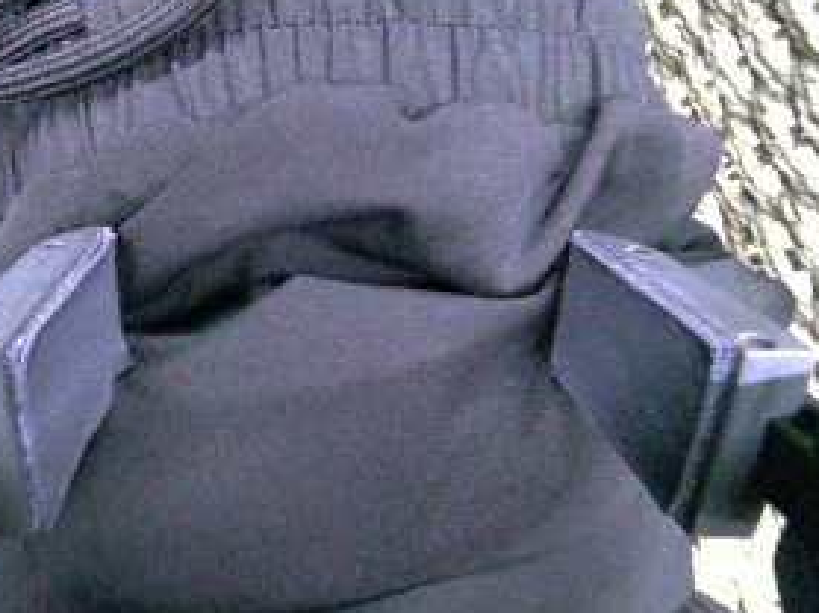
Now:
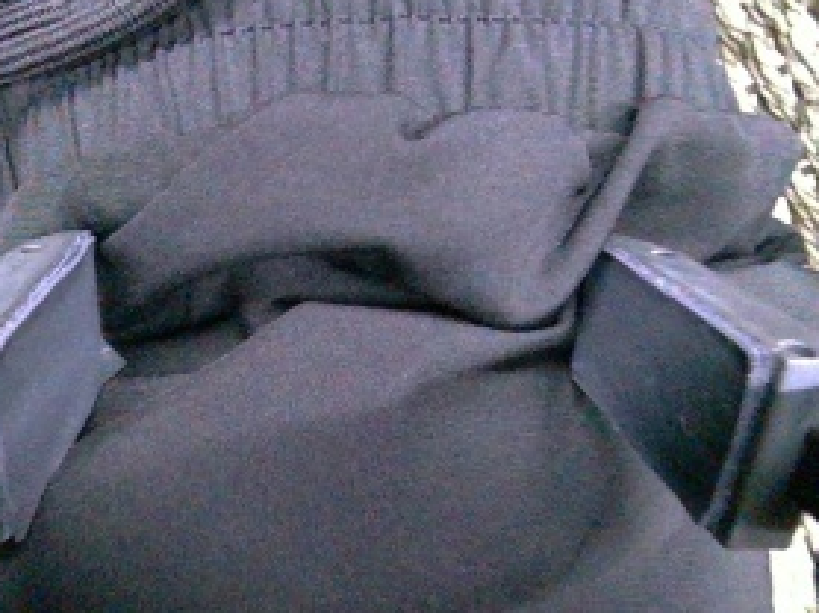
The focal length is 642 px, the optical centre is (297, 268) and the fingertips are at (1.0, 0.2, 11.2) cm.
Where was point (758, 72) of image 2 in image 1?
[689, 86]
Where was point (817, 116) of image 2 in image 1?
[738, 127]
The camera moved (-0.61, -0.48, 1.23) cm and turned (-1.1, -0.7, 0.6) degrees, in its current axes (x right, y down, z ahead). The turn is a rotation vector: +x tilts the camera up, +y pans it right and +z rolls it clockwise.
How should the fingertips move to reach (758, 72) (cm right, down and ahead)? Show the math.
In image 1: (689, 86)
Lens distortion: small
Corrected for the turn = (689, 86) rotated by (1.1, 0.7, -0.6) degrees = (700, 67)
Parallax in x = 700 - 758 = -58 px
Pixels from centre = 700 - 297 = 403 px
Depth = (focal length × move right - pixels from centre × move ahead) / parallax = (642 × (-0.61) - 403 × 1.23) / (-58) = (-391.62 - 495.69) / (-58) = -887.31 / (-58) = 15.3 cm
Right of the camera = (x - centre x) × depth / focal length = (758 - 297) × 15.3 / 642 = 11.0 cm
Down from the camera = (y - centre y) × depth / focal length = (72 - 268) × 15.3 / 642 = -4.7 cm
From the fingertips = (right, down, depth) - fingertips = (11.0, -4.7, 15.3) - (1.0, 0.2, 11.2) = (10.0, -4.9, 4.1) cm
Between the fingers? no
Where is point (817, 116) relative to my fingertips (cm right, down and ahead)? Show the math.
In image 1: (738, 127)
Lens distortion: small
Corrected for the turn = (738, 127) rotated by (1.1, 0.7, -0.6) degrees = (750, 108)
Parallax in x = 750 - 817 = -67 px
Pixels from centre = 750 - 297 = 453 px
Depth = (focal length × move right - pixels from centre × move ahead) / parallax = (642 × (-0.61) - 453 × 1.23) / (-67) = (-391.62 - 557.19) / (-67) = -948.81 / (-67) = 14.2 cm
Right of the camera = (x - centre x) × depth / focal length = (817 - 297) × 14.2 / 642 = 11.5 cm
Down from the camera = (y - centre y) × depth / focal length = (116 - 268) × 14.2 / 642 = -3.4 cm
From the fingertips = (right, down, depth) - fingertips = (11.5, -3.4, 14.2) - (1.0, 0.2, 11.2) = (10.5, -3.6, 3.0) cm
Between the fingers? no
